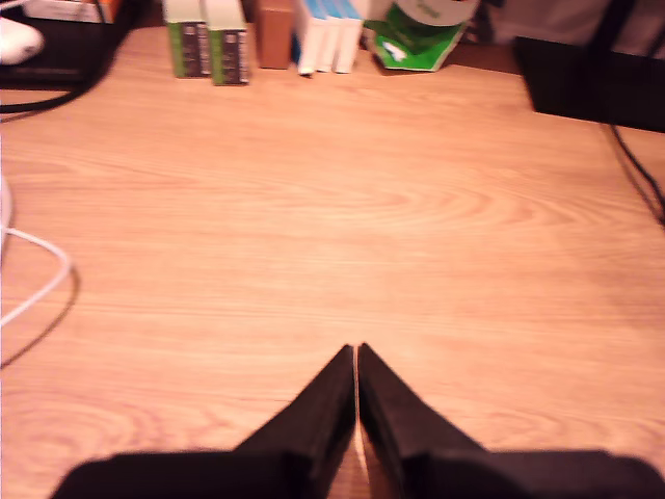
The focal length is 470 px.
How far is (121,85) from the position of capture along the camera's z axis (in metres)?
0.41

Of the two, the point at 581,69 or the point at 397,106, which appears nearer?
the point at 397,106

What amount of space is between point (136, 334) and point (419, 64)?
15.53 inches

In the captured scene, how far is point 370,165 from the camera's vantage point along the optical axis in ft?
1.20

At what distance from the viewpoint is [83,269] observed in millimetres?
265

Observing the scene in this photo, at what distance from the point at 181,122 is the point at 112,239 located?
0.455ft

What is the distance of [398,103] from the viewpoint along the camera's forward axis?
0.44 meters

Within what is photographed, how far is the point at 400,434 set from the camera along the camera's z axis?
0.275 ft

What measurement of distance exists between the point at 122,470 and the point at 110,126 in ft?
1.21

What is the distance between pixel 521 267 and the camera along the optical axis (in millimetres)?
304

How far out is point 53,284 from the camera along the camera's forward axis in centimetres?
25.1

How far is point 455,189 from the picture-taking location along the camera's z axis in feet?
1.17

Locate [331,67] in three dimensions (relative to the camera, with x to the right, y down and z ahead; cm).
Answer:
(-1.3, -19.4, 47.5)

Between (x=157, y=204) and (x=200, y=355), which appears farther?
(x=157, y=204)

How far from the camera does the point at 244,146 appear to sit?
36.7 cm

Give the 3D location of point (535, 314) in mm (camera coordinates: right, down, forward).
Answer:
(112, 33, 277)

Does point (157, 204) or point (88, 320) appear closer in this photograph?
point (88, 320)

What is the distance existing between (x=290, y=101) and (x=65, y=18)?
23.2 cm

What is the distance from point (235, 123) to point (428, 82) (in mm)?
210

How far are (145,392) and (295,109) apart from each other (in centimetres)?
28.0

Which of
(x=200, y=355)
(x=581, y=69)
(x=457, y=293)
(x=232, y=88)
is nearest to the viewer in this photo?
(x=200, y=355)

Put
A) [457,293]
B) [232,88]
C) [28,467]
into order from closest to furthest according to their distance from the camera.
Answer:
[28,467] → [457,293] → [232,88]

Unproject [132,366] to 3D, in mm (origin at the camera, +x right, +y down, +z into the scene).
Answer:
(-102, 52, 227)
